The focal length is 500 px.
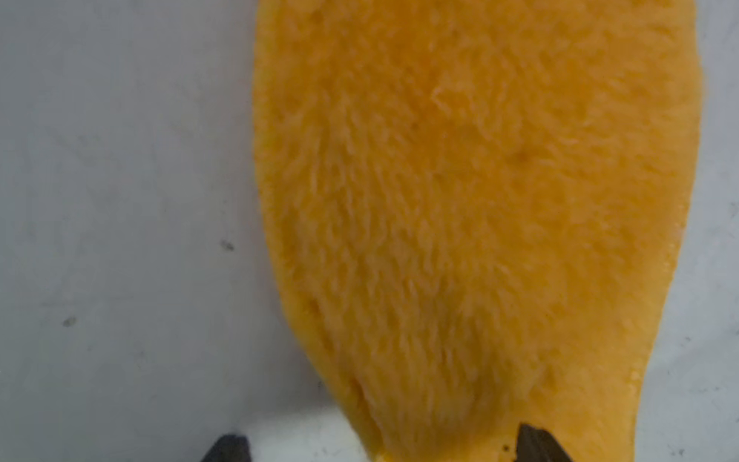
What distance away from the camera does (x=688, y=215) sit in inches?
4.22

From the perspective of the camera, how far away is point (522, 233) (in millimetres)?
92

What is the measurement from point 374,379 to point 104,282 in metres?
0.049

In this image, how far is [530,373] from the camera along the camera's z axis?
103 mm

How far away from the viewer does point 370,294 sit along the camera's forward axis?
3.51 inches

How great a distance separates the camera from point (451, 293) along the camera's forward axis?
0.092 meters

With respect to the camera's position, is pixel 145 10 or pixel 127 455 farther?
pixel 127 455

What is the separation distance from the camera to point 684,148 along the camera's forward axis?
0.317 feet

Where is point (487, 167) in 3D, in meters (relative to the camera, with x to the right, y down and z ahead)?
(0.020, -0.011, 0.085)

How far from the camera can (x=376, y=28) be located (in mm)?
72

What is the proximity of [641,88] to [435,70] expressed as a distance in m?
0.040

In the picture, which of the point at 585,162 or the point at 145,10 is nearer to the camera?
the point at 145,10

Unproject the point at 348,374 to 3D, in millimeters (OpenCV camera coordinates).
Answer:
(-4, 24, 95)

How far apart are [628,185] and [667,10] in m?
0.030

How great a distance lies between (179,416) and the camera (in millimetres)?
96

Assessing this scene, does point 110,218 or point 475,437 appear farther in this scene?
point 475,437

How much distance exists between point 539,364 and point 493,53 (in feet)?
0.192

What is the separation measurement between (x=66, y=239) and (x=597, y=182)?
91 millimetres

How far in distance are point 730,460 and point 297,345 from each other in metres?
0.130

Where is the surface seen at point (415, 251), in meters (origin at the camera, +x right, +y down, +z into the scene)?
(0.008, 0.003, 0.088)

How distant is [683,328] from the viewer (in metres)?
0.121
